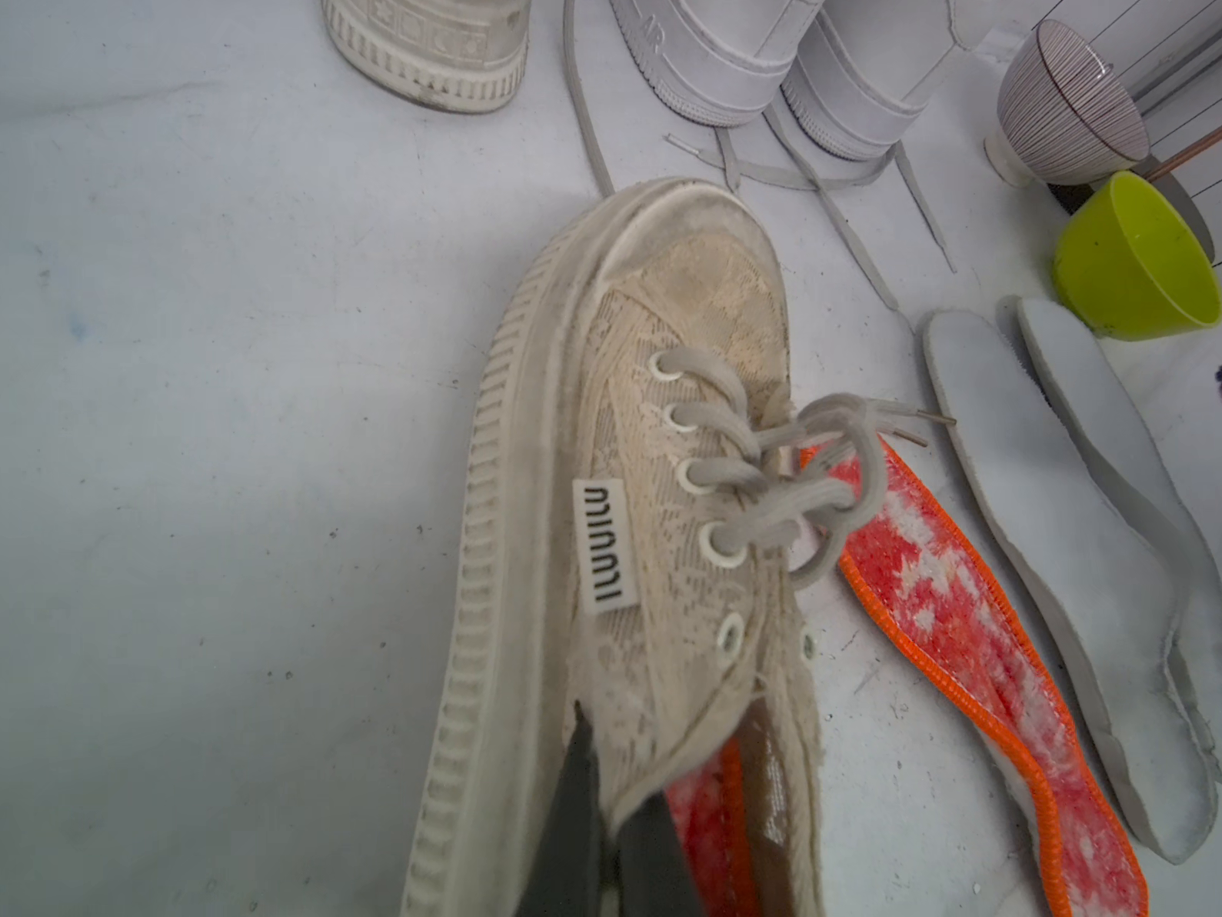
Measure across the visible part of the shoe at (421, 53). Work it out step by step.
True span: about 7.0 cm
Edge pixels: (342, 53), (526, 53)
Apparent span = 526 - 342 = 184 px
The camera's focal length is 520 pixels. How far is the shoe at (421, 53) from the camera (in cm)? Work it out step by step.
Distance = focal length * true span / apparent span = 520 * 7.0 / 184 = 19.8 cm
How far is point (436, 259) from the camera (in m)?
0.185
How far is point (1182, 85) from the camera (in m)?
0.578
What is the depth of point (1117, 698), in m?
0.235
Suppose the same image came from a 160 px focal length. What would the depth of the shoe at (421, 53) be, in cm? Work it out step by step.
Distance = focal length * true span / apparent span = 160 * 7.0 / 184 = 6.1 cm
